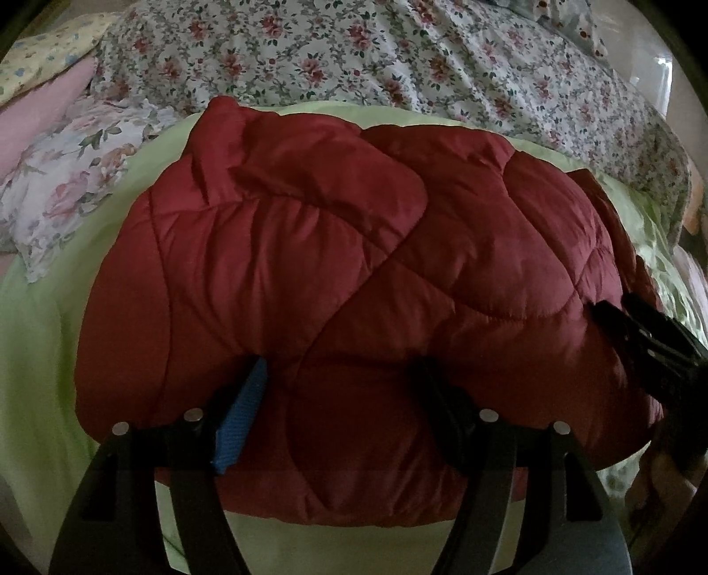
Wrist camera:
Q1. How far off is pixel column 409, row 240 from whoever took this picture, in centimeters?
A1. 13.0 cm

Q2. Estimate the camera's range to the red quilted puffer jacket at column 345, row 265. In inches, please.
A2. 4.8 in

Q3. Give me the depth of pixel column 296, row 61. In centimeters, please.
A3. 34.0 cm

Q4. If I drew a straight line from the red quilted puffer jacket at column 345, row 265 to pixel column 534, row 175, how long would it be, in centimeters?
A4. 18.9 cm

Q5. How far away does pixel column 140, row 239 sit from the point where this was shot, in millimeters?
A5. 124 mm

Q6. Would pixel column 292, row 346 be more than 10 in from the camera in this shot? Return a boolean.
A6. False

